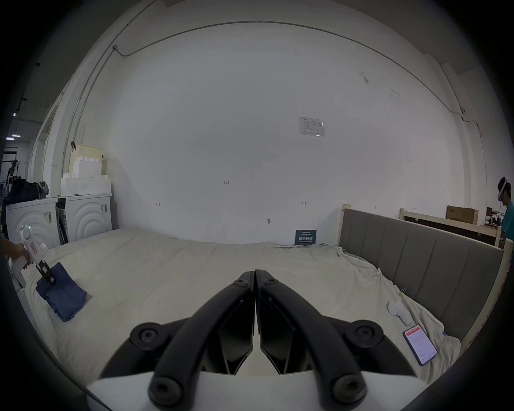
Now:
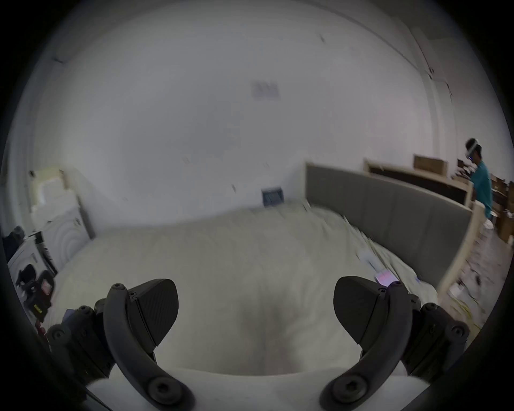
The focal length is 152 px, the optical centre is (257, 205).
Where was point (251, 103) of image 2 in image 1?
[299, 140]
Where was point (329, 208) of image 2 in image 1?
[363, 257]
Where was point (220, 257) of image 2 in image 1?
hidden
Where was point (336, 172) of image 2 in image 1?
[375, 219]
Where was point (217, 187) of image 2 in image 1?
[252, 216]
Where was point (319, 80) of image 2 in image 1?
[364, 125]
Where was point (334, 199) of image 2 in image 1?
[369, 247]
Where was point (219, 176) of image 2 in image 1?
[256, 206]
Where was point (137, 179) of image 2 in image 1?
[175, 187]
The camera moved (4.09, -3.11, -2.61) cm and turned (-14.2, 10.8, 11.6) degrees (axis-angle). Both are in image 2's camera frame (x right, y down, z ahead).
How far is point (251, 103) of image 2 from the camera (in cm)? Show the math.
Match in image 1: (299, 140)
Lens distortion: too large to triangulate
Depth ≈ 100.1 cm
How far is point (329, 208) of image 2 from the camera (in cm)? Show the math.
Match in image 1: (363, 257)
Lens distortion: too large to triangulate
Depth ≈ 88.9 cm
